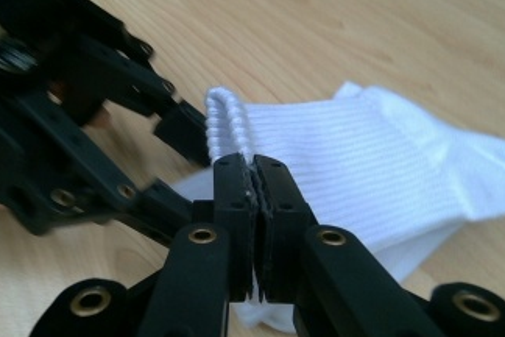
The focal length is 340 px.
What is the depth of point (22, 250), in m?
0.160
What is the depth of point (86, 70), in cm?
13.0
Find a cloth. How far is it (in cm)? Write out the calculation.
Location: (402, 175)
Edge pixels: (207, 111), (480, 219)
Span in pixels = sqrt((480 - 207)^2 + (219 - 111)^2) = 294 px
Real span: about 13.8 cm
Distance = focal length * real span / span in pixels = 340 * 13.8 / 294 = 16.0 cm
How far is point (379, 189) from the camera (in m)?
0.148
